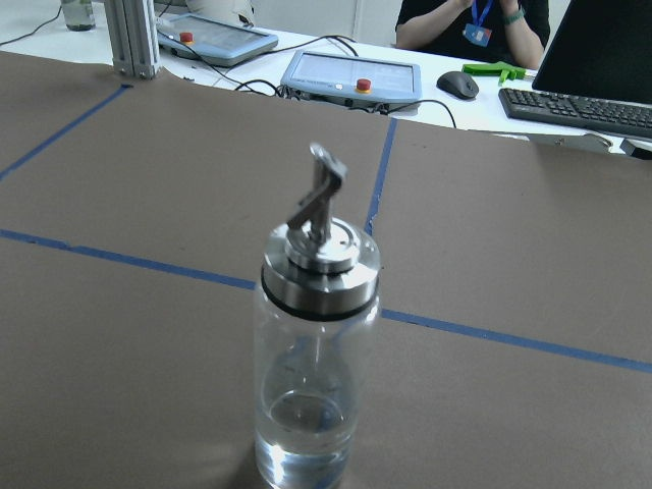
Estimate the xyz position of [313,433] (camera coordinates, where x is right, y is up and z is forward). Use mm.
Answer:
(-7, -101, 249)

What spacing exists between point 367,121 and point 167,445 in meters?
0.532

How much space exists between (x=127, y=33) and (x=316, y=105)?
0.953 ft

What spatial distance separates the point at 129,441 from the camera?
29.8 cm

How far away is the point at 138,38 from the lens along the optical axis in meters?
0.683

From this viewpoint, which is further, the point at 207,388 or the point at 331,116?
the point at 331,116

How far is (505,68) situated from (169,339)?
1.156 meters

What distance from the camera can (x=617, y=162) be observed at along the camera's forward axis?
0.677m

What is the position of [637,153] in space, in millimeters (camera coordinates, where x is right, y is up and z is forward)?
(551, 159, 834)

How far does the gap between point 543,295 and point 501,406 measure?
14.2 cm

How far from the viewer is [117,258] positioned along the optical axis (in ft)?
1.393

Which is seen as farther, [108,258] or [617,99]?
[617,99]

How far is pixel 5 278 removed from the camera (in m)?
0.393

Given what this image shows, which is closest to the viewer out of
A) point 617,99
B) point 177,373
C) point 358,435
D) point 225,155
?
point 358,435

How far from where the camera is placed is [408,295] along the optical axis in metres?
0.425

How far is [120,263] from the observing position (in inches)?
16.55

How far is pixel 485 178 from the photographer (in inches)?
23.73

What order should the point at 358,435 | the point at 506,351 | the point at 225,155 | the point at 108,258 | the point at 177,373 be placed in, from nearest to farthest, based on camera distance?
the point at 358,435 < the point at 177,373 < the point at 506,351 < the point at 108,258 < the point at 225,155

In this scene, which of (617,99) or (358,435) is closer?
(358,435)

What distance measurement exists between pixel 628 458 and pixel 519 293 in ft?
0.519

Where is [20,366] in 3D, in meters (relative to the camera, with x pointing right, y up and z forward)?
(-0.216, -0.087, 0.331)

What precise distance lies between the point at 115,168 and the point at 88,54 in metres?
0.704

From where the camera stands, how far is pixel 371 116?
715 millimetres
